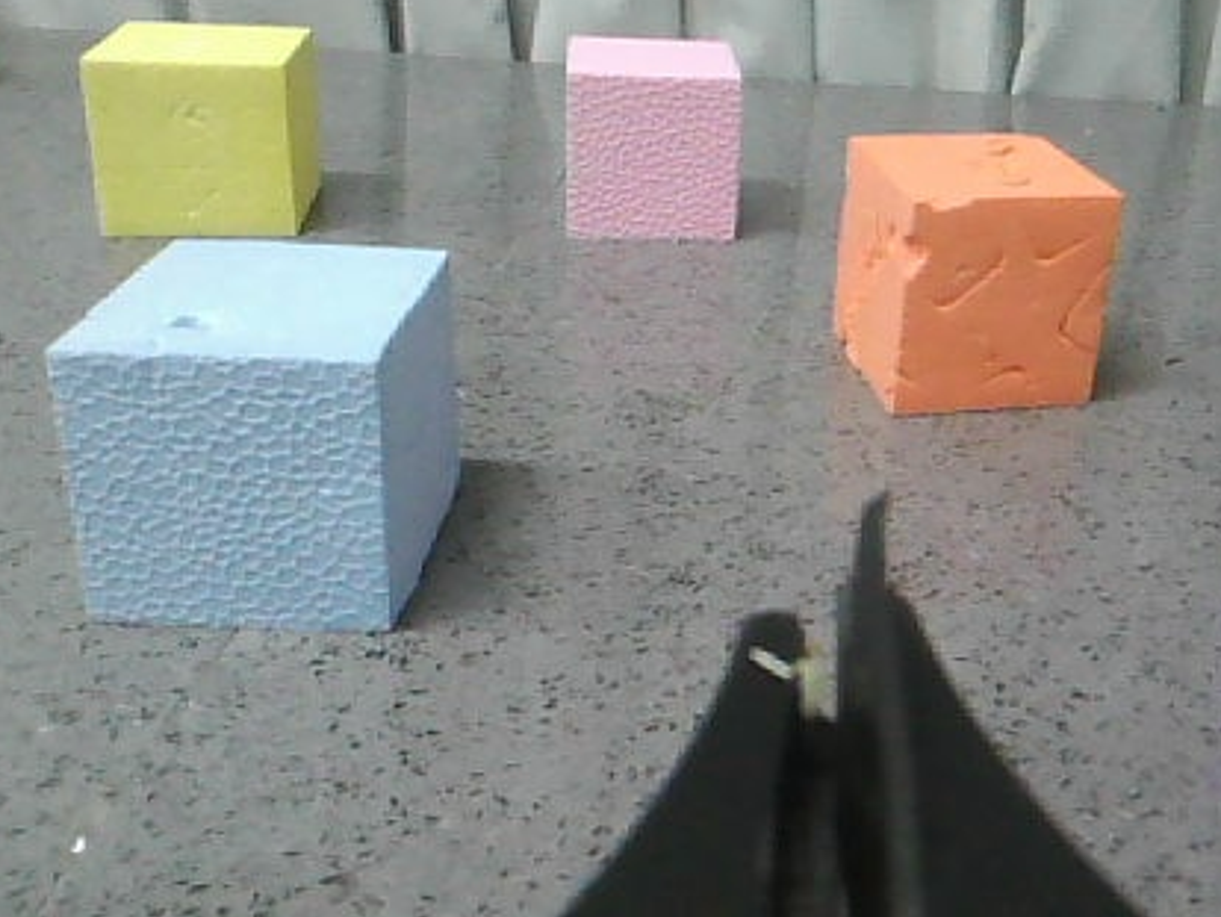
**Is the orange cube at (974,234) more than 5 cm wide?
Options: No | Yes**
Yes

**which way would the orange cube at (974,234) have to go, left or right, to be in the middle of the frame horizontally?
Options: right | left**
left

